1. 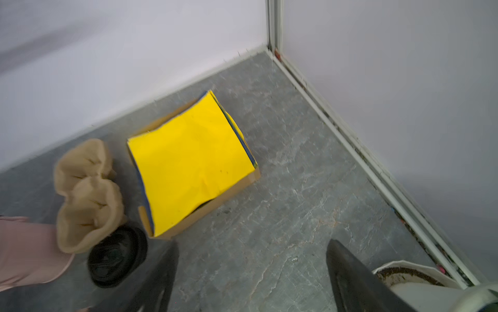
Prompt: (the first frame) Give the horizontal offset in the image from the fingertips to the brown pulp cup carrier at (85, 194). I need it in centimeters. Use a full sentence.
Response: The side-to-side move that centers the gripper on the brown pulp cup carrier at (85, 194) is 31.0 cm left.

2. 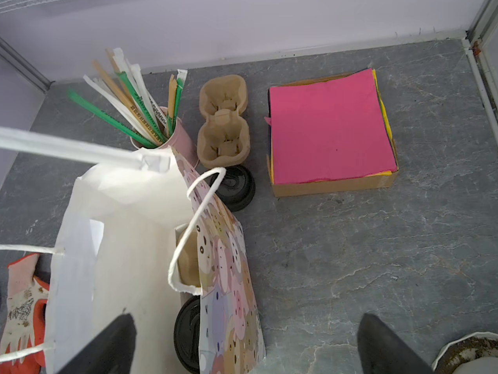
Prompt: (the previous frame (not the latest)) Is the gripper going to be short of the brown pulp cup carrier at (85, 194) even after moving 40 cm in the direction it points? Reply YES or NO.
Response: NO

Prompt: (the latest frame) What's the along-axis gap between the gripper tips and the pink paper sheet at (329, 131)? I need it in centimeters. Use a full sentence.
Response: Along the gripper's pointing direction, the pink paper sheet at (329, 131) lies ahead of the fingertips by 41.1 cm.

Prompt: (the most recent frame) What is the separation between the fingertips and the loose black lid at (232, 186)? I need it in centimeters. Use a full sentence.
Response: From the end effector fingertips to the loose black lid at (232, 186) it is 41.0 cm.

